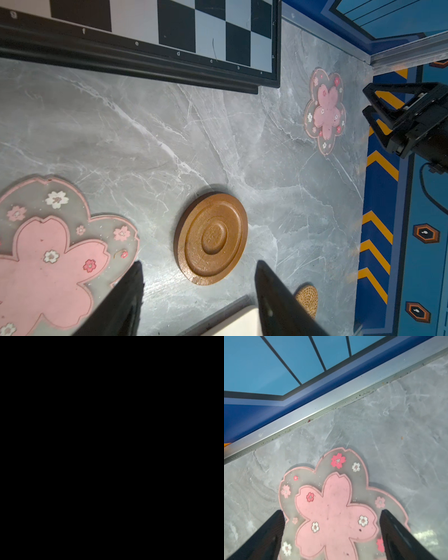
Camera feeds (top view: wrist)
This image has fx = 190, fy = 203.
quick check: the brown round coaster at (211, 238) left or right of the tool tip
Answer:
right
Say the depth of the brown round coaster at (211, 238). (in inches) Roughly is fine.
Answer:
approx. 10 inches
